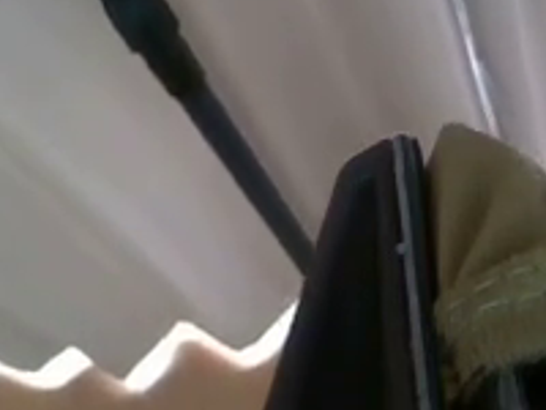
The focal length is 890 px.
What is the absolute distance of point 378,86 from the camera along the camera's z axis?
0.880 m

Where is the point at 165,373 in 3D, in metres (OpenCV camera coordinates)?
(-0.158, 0.251, 1.359)

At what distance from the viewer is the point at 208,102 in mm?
562

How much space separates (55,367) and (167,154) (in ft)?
2.052

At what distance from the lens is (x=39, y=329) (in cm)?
127.9

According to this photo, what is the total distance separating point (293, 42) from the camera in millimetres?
824

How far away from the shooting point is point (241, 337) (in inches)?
51.48

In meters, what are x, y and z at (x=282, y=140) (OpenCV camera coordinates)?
(0.012, -0.066, 0.912)

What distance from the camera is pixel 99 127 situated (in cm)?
88.0

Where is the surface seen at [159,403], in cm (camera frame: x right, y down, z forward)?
(-16.4, 29.1, 133.5)

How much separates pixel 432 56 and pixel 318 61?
11.6 cm

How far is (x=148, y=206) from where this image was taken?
1.007m

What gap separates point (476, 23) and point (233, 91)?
23.5cm

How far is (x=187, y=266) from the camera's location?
113.5cm

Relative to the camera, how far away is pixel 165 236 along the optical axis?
41.90 inches

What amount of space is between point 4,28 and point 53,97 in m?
0.090
